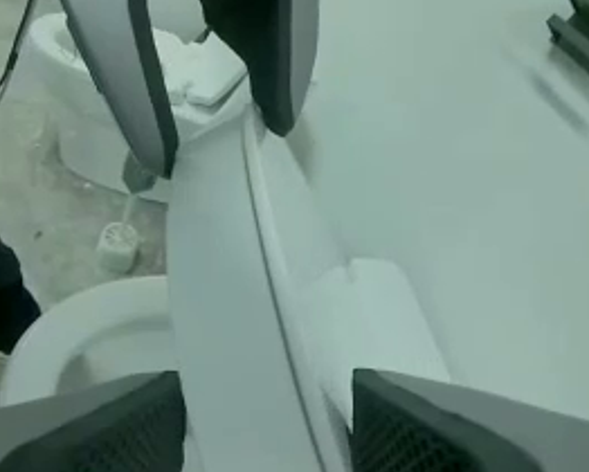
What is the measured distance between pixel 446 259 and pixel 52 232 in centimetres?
99.4

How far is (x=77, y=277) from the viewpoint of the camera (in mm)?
795

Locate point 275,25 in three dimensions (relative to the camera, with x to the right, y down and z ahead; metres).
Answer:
(-0.008, -0.093, 0.136)

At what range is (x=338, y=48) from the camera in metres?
1.002

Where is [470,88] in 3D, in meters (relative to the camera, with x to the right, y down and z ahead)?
(0.392, -0.316, 0.668)

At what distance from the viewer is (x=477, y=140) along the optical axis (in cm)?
66.1

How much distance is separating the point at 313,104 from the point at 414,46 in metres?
0.400

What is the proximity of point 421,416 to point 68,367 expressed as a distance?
0.434m

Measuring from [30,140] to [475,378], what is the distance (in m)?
1.369

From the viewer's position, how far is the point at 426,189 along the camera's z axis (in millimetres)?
762

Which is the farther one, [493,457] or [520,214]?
[520,214]

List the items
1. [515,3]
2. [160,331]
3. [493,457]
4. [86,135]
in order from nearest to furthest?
[493,457]
[160,331]
[515,3]
[86,135]

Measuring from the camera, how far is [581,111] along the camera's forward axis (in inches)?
19.48

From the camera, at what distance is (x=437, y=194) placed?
2.425ft

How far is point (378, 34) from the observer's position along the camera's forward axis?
0.870 meters

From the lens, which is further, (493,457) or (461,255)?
(461,255)

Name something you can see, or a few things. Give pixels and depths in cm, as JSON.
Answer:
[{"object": "tank", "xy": [390, 313], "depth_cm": 60.8}, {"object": "bowl", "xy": [79, 336], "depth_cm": 37.8}]

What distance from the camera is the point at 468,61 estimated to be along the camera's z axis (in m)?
0.667
